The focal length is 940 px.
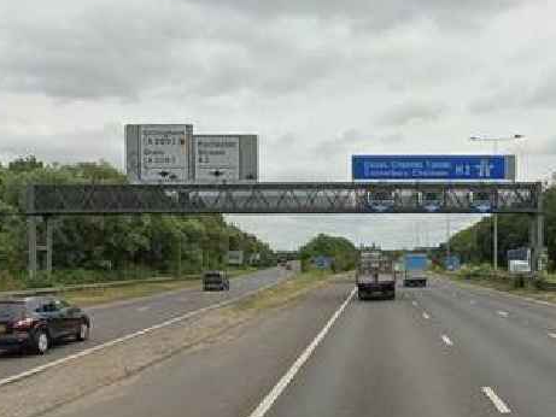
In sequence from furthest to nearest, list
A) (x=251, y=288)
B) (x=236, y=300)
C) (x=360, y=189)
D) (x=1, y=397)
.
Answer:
(x=251, y=288), (x=360, y=189), (x=236, y=300), (x=1, y=397)

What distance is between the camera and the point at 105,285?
71022 millimetres

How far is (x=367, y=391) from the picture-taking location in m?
14.3

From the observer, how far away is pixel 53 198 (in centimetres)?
6547

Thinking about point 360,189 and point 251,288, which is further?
point 251,288

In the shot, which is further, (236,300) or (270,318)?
(236,300)

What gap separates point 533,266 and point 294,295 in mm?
17954

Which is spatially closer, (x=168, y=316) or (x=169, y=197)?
(x=168, y=316)

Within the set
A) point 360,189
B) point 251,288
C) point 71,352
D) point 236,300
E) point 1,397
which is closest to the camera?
point 1,397

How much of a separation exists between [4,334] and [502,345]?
462 inches

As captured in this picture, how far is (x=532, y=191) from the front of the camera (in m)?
64.1

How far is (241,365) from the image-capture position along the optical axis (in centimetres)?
1849

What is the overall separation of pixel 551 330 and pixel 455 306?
1671cm

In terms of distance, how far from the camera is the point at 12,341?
72.2 ft

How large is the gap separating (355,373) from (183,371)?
10.5 feet

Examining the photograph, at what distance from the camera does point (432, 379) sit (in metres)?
15.6

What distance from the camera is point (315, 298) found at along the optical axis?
55564 mm

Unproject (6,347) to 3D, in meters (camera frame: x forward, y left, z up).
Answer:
(22.18, 6.39, -3.28)

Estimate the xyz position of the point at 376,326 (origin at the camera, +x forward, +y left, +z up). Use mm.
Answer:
(30502, -3225, -3834)

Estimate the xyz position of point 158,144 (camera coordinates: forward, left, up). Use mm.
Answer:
(55517, 7062, 3818)

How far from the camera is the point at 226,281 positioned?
7374cm

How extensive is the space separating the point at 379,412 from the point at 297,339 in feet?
44.1

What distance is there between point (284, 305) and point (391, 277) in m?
10.4
